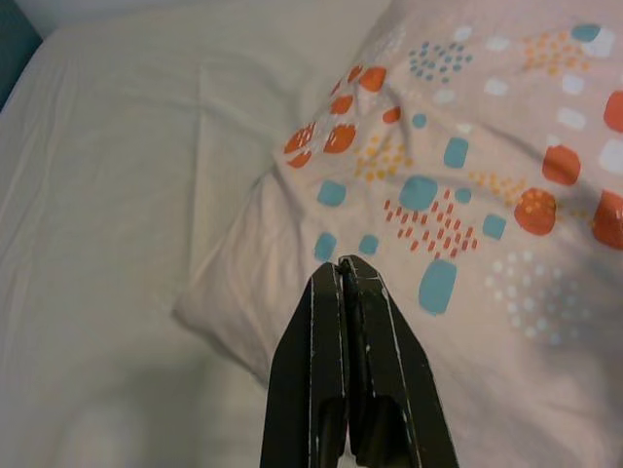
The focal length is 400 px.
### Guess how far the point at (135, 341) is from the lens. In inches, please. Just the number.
17.1

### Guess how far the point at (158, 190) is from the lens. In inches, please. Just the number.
21.3

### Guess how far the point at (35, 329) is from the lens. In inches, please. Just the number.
18.0

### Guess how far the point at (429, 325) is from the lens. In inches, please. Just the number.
10.7

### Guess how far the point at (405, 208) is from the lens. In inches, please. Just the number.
12.1

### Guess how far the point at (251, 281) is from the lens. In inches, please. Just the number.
12.7

